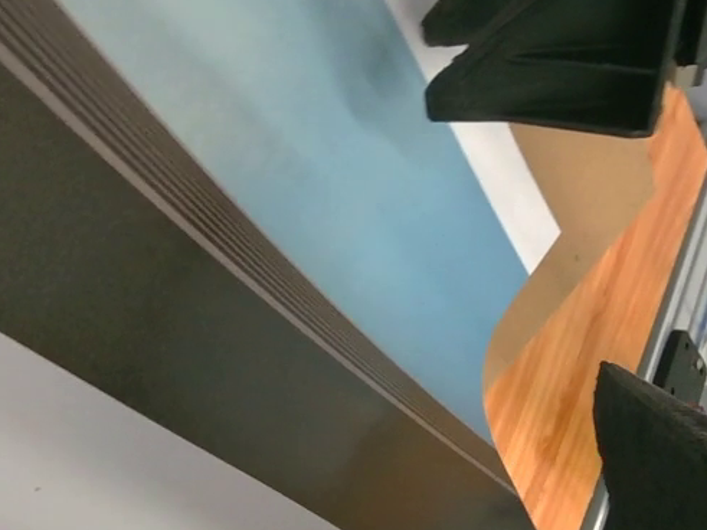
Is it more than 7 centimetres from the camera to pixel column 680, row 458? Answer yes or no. Yes
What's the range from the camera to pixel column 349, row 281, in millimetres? 252 millimetres
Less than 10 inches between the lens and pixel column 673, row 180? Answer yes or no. No
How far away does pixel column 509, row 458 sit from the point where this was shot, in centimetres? 32.5 centimetres
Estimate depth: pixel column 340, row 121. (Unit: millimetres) 249 millimetres
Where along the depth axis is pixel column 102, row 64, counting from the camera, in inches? 7.7 inches
